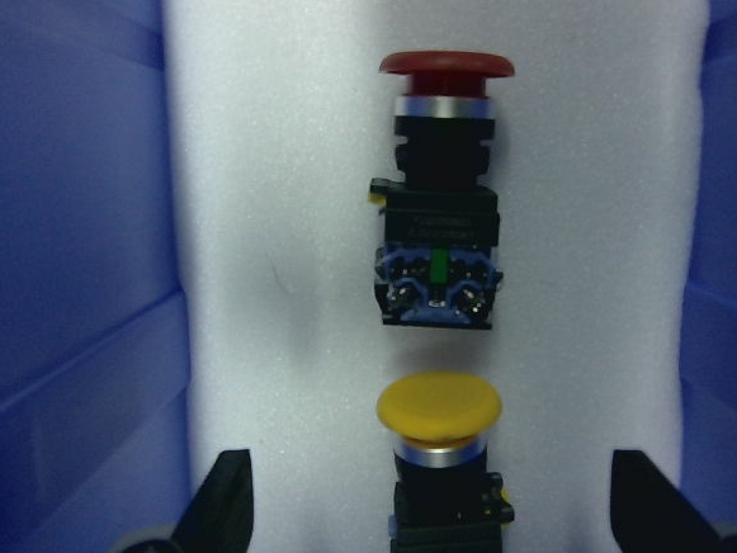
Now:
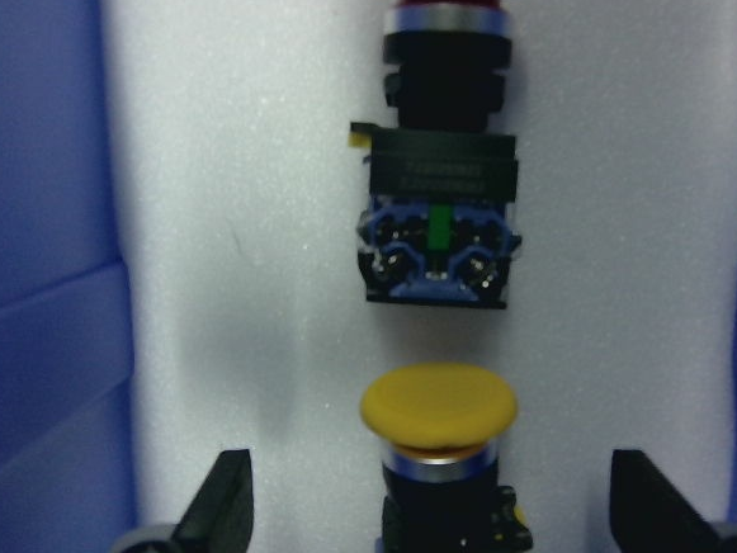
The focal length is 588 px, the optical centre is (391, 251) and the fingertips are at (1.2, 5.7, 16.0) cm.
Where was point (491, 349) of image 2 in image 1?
[482, 360]
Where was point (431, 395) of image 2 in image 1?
[433, 398]
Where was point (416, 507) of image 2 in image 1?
[421, 487]
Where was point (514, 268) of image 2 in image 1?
[498, 296]
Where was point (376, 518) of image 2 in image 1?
[389, 500]
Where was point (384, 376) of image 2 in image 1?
[395, 382]
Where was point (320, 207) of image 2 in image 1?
[342, 245]
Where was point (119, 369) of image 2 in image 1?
[179, 381]
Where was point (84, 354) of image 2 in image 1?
[156, 370]
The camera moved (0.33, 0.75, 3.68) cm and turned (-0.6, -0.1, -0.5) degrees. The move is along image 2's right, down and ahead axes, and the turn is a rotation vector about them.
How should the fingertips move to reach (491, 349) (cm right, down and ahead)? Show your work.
Same point in image 1: (482, 360)
Lens distortion: small
With the camera's turn undone = (482, 360) rotated by (0.6, 0.1, 0.5) degrees = (482, 354)
Shift in x = 482 - 491 = -9 px, too small to triangulate
Estimated depth ≈ 16.5 cm
Right of the camera = (x - centre x) * depth / focal length = (491 - 391) * 16.5 / 588 = 2.8 cm
Down from the camera = (y - centre y) * depth / focal length = (349 - 251) * 16.5 / 588 = 2.8 cm
From the fingertips = (right, down, depth) - fingertips = (2.8, 2.8, 16.5) - (1.2, 5.7, 16.0) = (1.6, -2.9, 0.5) cm
Would the fingertips close on that exact spot? no
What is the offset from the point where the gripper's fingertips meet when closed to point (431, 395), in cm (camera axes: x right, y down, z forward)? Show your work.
Same point in image 1: (433, 398)
Lens distortion: small
With the camera's turn undone = (433, 398) rotated by (0.6, 0.1, 0.5) degrees = (433, 392)
Shift in y = 392 - 395 = -3 px, too small to triangulate
Estimated depth ≈ 14.7 cm
Right of the camera = (x - centre x) * depth / focal length = (431 - 391) * 14.7 / 588 = 1.0 cm
Down from the camera = (y - centre y) * depth / focal length = (395 - 251) * 14.7 / 588 = 3.6 cm
From the fingertips = (right, down, depth) - fingertips = (1.0, 3.6, 14.7) - (1.2, 5.7, 16.0) = (-0.2, -2.1, -1.3) cm
Would the fingertips close on that exact spot? no
